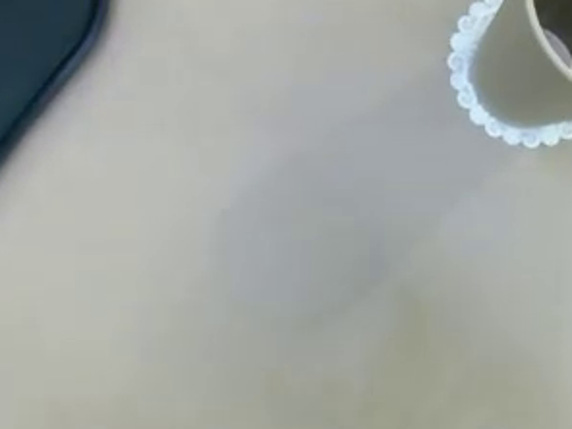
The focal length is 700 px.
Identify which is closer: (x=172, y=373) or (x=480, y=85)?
(x=480, y=85)

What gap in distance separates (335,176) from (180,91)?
10.4cm

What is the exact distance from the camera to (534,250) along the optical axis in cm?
39.1

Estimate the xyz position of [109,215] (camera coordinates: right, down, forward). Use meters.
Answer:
(-0.105, -0.001, 0.407)

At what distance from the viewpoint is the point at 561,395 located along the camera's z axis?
1.279 ft

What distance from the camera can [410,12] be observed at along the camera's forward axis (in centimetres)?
39.7

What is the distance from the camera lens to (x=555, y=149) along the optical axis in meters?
0.390

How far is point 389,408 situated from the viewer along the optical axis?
0.396m

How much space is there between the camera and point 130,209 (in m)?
0.407

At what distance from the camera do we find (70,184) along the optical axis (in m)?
0.409

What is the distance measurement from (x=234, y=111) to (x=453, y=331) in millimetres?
180

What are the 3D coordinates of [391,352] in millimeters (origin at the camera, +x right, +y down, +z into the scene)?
(60, 80, 397)

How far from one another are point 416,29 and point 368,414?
228mm

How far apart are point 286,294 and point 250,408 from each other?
0.071 meters

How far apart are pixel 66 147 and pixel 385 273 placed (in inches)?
8.05

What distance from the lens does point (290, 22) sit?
1.316 feet

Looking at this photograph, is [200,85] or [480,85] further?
[200,85]

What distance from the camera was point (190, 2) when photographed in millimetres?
405

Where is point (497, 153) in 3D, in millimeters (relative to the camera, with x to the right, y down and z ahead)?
(122, -37, 393)

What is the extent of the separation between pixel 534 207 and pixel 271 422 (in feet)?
0.658
